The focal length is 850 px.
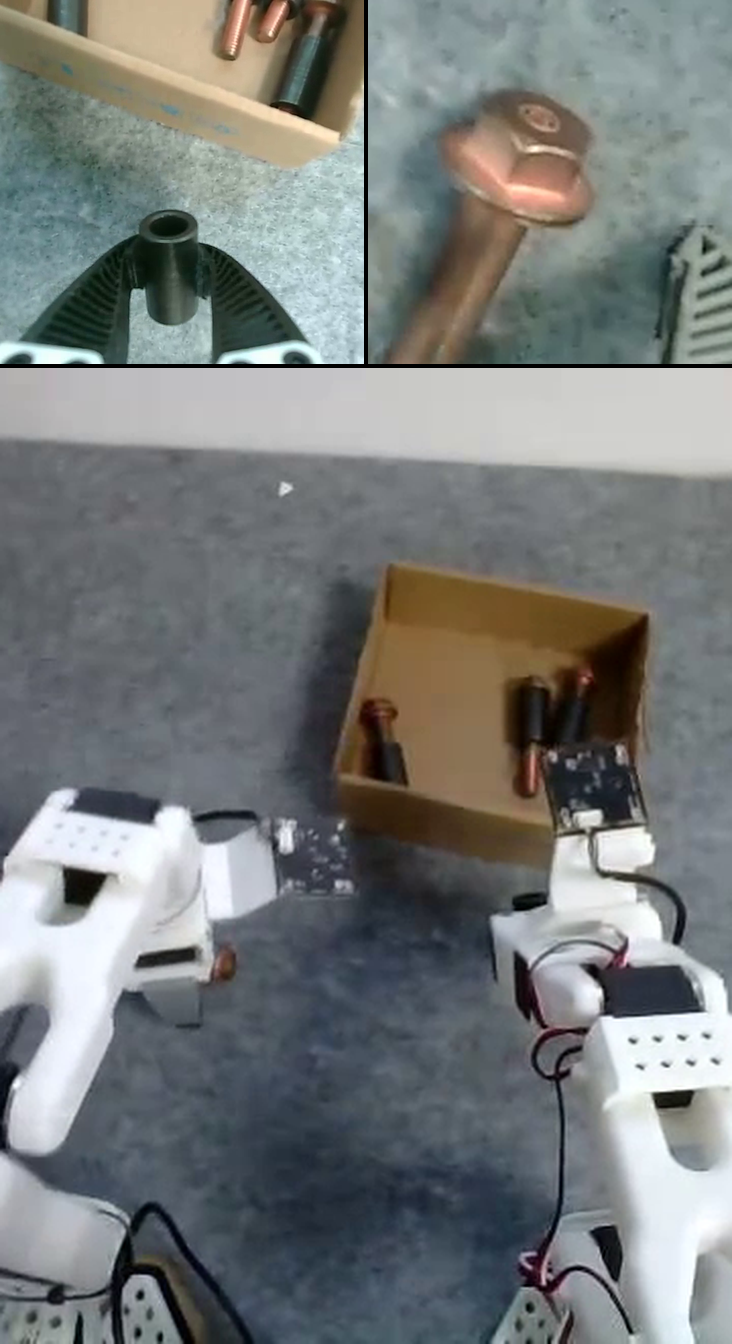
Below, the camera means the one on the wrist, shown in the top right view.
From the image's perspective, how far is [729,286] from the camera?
10.9 cm

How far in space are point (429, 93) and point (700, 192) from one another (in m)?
0.039

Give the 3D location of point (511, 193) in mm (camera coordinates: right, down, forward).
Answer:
(-5, 2, 105)

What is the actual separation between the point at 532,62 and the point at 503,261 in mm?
27

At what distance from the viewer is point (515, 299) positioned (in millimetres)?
125

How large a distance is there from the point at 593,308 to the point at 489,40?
0.043 m

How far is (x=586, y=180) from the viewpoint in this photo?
4.38 inches

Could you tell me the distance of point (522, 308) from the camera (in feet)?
0.413

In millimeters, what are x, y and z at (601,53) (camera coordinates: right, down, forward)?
(7, -16, 110)

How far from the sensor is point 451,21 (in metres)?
0.107

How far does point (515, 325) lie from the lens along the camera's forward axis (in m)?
0.127

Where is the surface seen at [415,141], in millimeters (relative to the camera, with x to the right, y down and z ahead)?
(-18, -5, 113)

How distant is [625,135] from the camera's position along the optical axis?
115mm

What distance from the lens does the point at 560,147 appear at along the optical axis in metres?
0.106

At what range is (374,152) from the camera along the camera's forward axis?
0.114 m

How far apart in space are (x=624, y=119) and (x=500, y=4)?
0.074 feet

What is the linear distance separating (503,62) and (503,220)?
2.0cm
